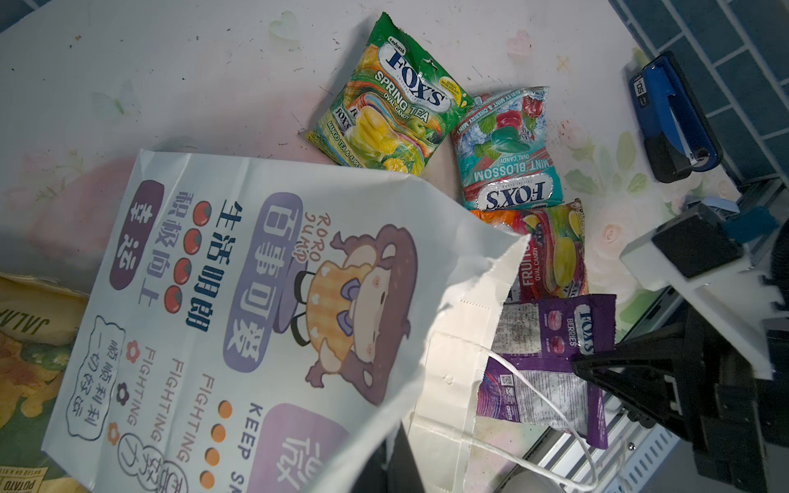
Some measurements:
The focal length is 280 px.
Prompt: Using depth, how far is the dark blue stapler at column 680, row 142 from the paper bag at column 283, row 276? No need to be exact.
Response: About 520 millimetres

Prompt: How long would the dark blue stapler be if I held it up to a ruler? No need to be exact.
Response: About 143 millimetres

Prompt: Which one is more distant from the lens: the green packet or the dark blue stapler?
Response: The dark blue stapler

